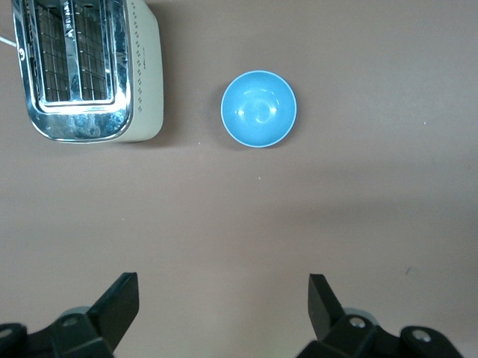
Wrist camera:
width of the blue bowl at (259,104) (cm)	13.7
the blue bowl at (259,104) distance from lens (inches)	21.8
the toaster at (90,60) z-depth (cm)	42.3
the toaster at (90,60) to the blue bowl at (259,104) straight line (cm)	29.0
